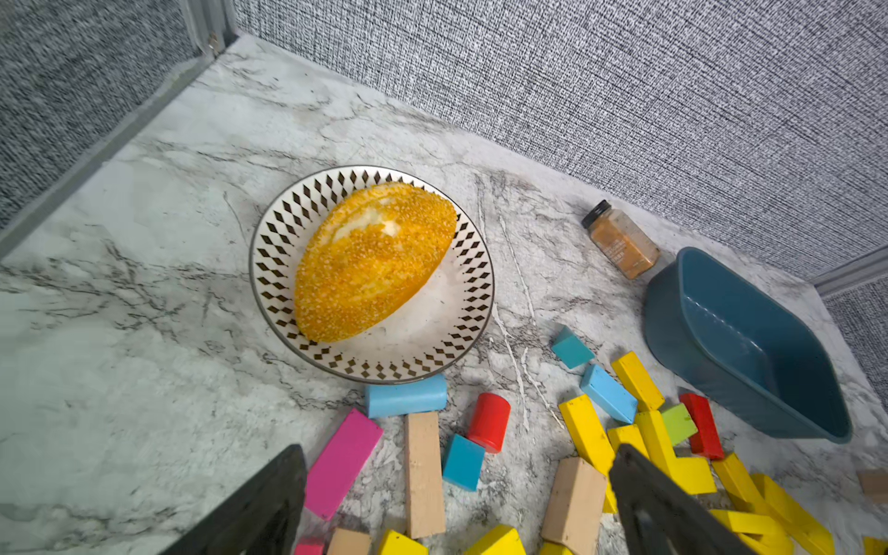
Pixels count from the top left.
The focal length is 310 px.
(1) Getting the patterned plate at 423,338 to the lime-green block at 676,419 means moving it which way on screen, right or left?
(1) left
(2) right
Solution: 2
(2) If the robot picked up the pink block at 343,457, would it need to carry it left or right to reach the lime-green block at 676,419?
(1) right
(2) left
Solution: 1
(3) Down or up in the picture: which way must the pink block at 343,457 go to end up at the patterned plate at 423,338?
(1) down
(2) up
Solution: 2
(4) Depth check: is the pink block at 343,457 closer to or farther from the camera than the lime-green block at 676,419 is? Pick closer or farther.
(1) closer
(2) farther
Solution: 1
